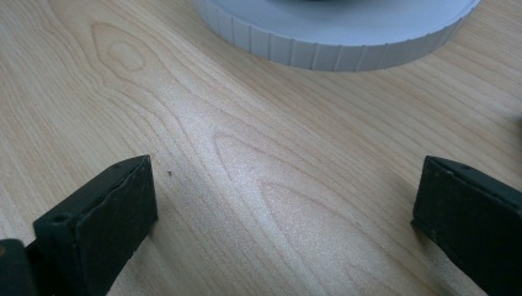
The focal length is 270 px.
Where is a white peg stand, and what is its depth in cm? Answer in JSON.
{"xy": [329, 35], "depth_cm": 11.8}
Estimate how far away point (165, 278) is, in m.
0.09
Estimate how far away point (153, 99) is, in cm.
11.9
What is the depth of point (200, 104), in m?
0.12
